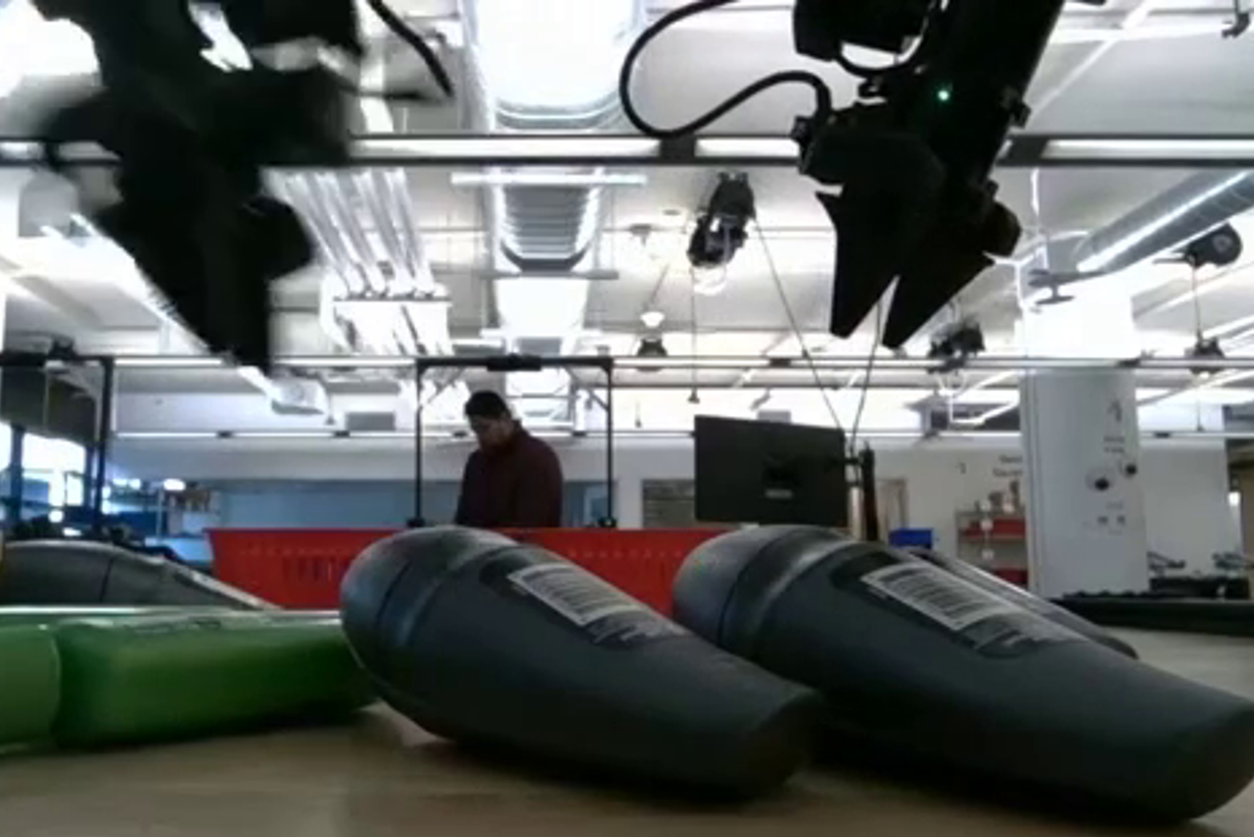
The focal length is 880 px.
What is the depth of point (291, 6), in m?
0.426
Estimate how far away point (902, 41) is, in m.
0.508
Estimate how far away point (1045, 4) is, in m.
0.453
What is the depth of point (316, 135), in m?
0.413
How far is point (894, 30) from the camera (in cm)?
49.2
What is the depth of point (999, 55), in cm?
45.8
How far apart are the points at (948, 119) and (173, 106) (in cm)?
38.9
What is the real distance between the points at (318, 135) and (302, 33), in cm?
7.2
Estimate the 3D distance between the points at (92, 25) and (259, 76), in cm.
8.4
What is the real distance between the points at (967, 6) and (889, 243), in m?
0.130
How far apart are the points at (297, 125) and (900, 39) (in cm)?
35.1
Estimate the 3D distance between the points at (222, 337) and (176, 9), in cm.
16.5
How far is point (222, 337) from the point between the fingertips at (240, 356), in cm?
2.9
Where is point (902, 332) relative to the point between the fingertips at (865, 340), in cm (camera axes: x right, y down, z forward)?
3.2, -0.9, 2.1
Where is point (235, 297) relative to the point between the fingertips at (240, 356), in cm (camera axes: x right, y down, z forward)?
-1.3, -3.5, 3.3
